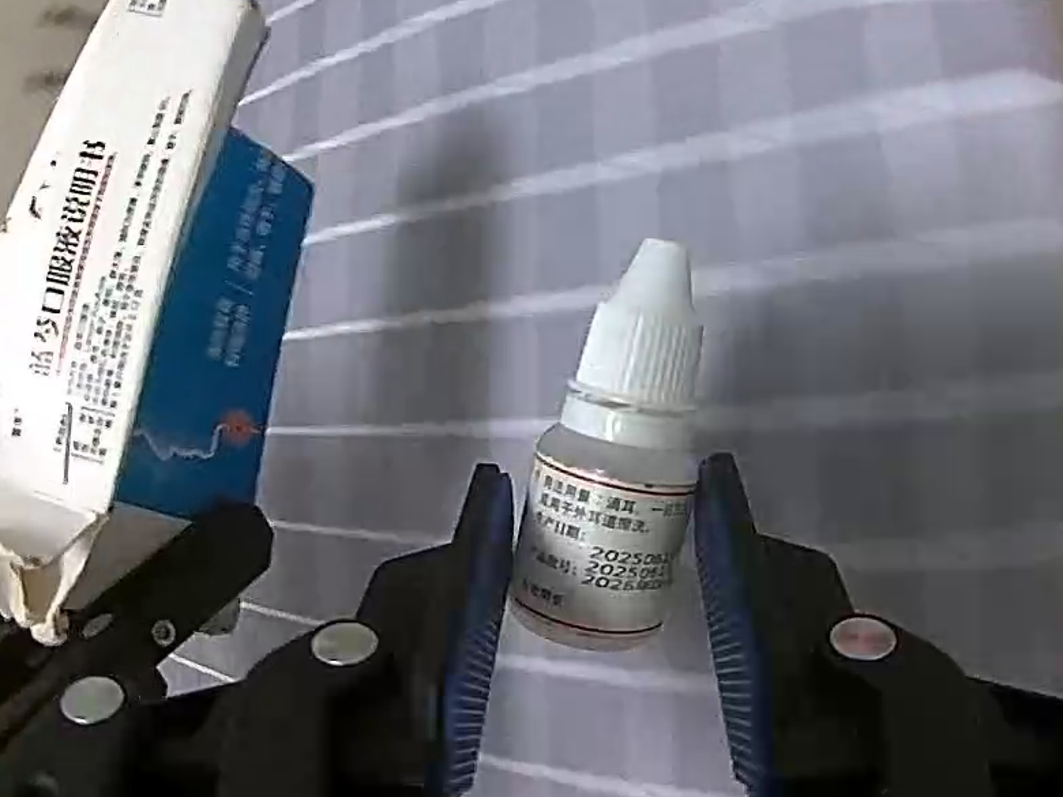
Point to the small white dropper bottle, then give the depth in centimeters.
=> (616,469), 11.4cm
